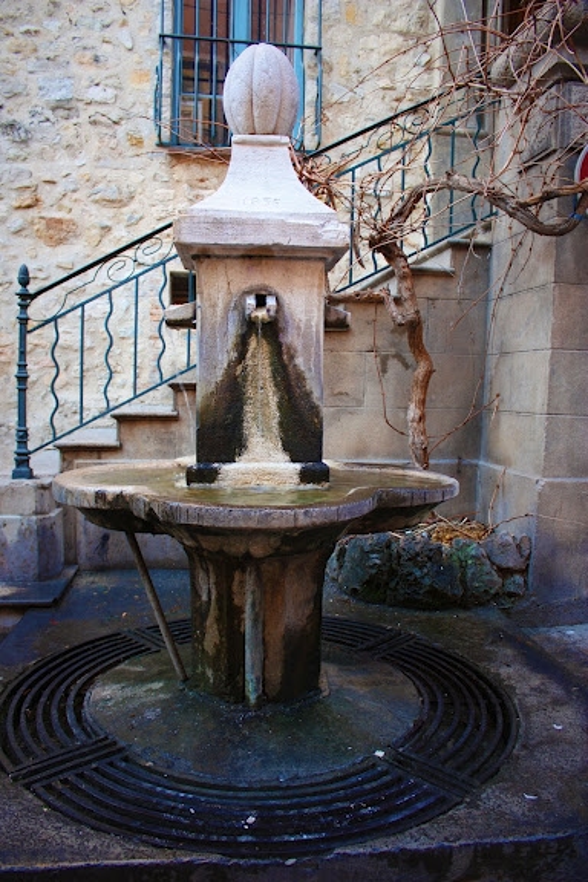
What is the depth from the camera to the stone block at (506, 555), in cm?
452.7
